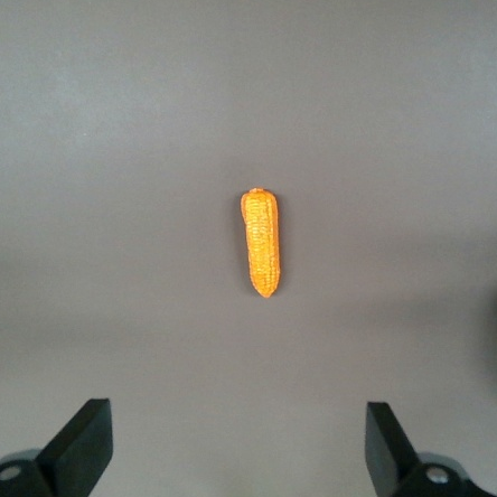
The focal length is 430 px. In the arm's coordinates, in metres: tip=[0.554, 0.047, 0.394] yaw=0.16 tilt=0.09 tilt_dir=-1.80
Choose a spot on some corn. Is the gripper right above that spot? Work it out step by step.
Corn: at (260, 207)
Going straight down, the gripper lands at: (269, 244)
Error right in the image: about -0.010 m
Error up in the image: about 0.043 m
Image right, in the arm's axes = (cos(yaw), sin(yaw)) = (cos(0.16), sin(0.16)) = (0.987, 0.159)
Image up, in the arm's axes = (-sin(yaw), cos(yaw)) = (-0.159, 0.987)
Move = error right * image right + error up * image up = -0.010 * (0.987, 0.159) + 0.043 * (-0.159, 0.987) = (-0.017, 0.041) m
Goal = tip + move = (0.554, 0.047) + (-0.017, 0.041) = (0.537, 0.088) m
Length of the move = sqrt((-0.017)^2 + 0.041^2) = 0.044 m
Lined up (within 0.02 m)? 0.044 >= 0.02, so no
